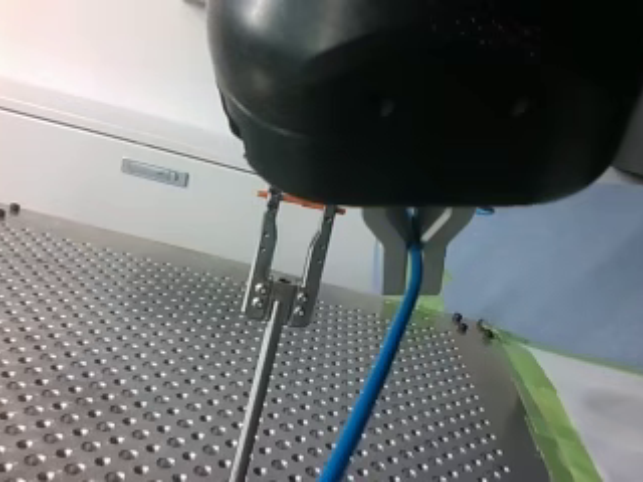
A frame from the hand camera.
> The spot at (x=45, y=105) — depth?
About 114.7 centimeters
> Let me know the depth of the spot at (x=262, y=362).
About 28.9 centimeters
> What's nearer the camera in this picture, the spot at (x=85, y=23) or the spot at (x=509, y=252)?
The spot at (x=509, y=252)
